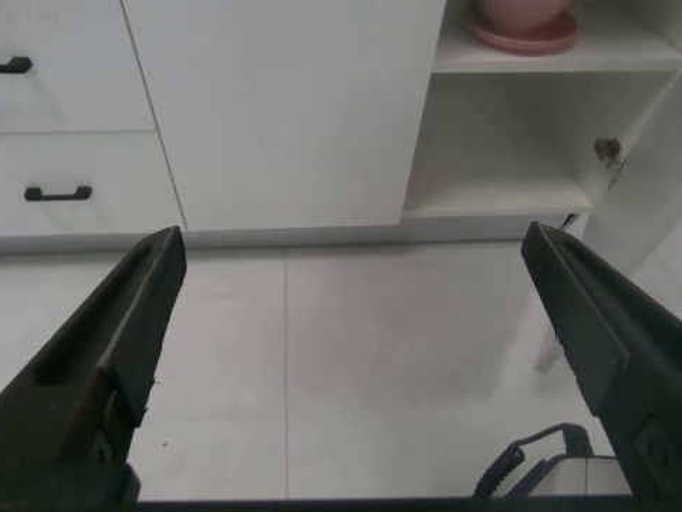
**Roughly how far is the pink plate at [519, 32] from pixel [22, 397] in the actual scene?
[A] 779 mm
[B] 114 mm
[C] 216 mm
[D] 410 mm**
[A]

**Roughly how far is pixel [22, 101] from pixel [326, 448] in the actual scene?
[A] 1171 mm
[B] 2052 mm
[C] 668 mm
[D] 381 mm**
[C]

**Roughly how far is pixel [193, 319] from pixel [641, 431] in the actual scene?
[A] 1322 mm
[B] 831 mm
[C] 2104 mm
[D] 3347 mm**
[B]

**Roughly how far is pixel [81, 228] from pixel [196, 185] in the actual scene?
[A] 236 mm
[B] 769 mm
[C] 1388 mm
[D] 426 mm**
[A]

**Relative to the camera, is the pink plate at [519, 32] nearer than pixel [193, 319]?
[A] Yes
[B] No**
[A]

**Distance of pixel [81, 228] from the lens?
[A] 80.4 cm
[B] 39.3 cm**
[A]

